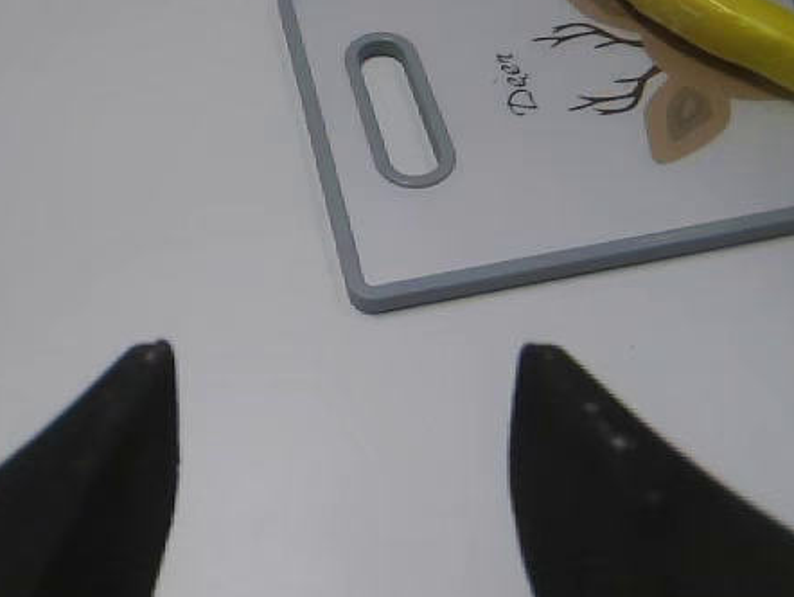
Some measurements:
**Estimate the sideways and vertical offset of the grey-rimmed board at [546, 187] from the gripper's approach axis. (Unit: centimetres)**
right by 10.0 cm, then down by 7.9 cm

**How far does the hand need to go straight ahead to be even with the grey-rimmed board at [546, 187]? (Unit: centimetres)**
28.7 cm

